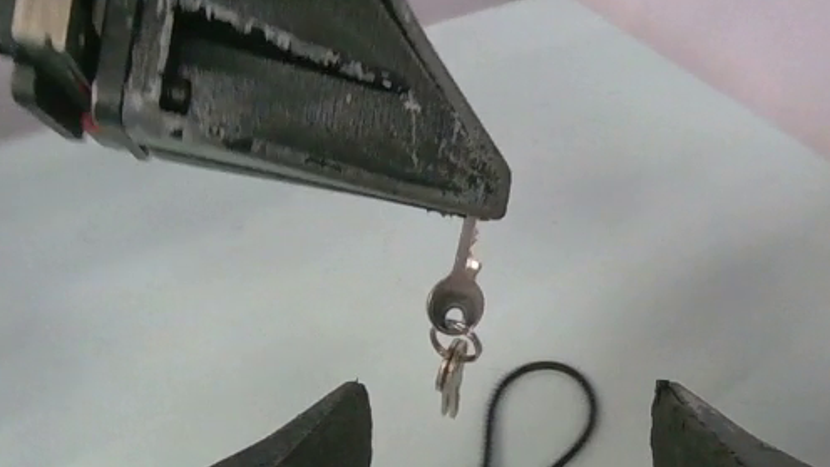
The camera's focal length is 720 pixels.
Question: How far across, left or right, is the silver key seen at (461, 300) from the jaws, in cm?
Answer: 1.2 cm to the left

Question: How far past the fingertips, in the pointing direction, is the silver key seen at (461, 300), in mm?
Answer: around 31 mm

